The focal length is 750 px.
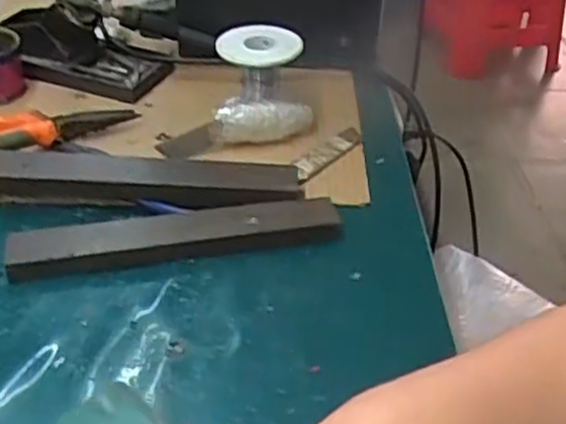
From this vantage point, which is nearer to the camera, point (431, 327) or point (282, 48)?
point (431, 327)

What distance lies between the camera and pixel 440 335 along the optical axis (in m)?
0.452

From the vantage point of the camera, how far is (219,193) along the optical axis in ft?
1.697

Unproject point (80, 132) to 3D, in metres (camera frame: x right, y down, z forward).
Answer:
(-0.159, -0.062, 0.599)

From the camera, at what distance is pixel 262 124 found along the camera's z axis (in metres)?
0.581

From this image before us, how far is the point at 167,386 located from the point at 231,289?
0.082 meters

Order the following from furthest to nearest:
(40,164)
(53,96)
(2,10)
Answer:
(2,10) > (53,96) > (40,164)

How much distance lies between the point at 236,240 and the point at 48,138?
0.180 metres

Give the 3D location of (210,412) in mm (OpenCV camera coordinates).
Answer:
(-37, 104, 393)

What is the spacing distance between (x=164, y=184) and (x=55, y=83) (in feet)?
0.704

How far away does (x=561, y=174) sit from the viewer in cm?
203.4

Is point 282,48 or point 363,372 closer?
point 363,372

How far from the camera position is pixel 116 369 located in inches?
16.43

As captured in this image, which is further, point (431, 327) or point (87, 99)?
point (87, 99)

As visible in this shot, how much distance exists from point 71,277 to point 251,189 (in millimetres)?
131

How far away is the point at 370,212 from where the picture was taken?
1.746 feet

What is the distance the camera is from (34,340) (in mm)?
436

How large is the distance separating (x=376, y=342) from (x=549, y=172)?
172.3 centimetres

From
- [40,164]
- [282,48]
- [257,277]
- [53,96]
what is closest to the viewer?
[257,277]

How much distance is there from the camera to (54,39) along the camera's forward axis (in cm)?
65.5

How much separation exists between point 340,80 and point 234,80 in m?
0.094

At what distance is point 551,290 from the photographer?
174.4 centimetres

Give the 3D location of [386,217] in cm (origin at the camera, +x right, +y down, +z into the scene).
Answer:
(7.3, 0.4, 53.0)
